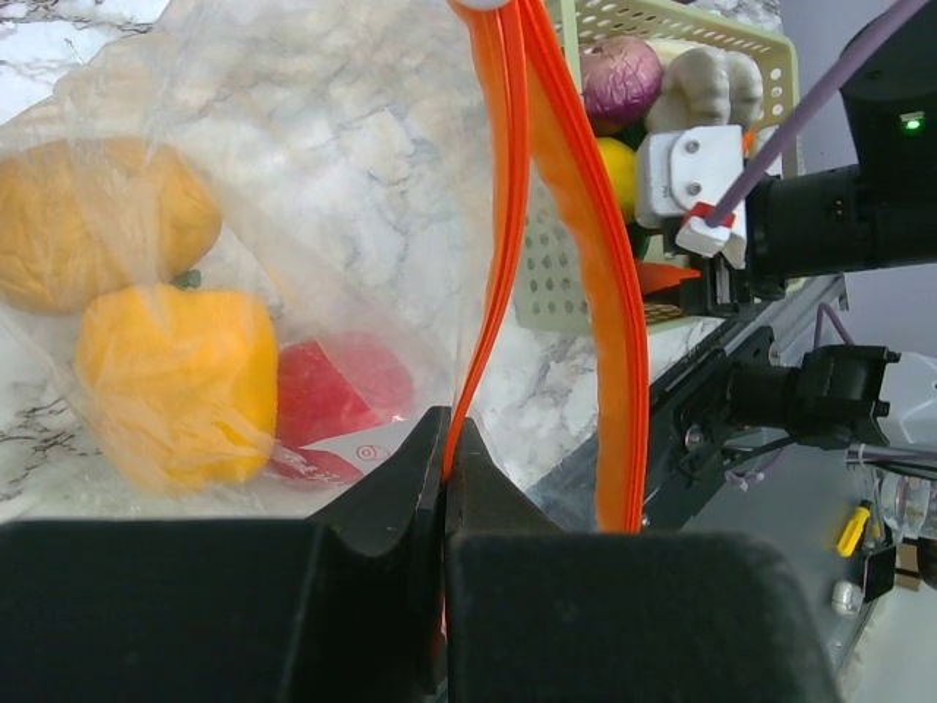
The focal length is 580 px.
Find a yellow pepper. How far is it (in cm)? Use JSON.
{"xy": [173, 365], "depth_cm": 21.7}
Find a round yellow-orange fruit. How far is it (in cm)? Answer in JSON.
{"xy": [103, 216], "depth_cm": 22.4}
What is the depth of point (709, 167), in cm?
26.2
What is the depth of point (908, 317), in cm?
72.0
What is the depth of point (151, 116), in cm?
26.2
